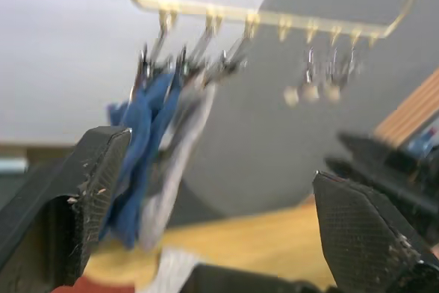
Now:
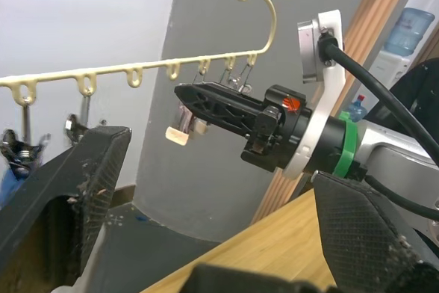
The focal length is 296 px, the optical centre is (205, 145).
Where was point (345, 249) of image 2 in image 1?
on the gripper
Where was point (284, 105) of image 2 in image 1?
moved
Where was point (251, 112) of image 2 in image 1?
moved
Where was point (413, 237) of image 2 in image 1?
on the gripper
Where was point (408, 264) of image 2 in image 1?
on the gripper
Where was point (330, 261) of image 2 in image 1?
on the gripper
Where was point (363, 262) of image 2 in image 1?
on the gripper
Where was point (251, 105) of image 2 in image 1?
moved
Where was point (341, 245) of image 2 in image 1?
on the gripper
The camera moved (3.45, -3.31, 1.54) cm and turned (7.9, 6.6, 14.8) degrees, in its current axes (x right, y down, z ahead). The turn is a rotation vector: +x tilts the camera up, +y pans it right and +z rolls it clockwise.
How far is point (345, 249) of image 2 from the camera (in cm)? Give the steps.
Match in image 1: it moves with the camera, so can't triangulate
Depth by eye ≈ 8.1 cm
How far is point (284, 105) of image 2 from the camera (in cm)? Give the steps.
Match in image 1: it moved, so can't triangulate
Depth by eye ≈ 21.3 cm
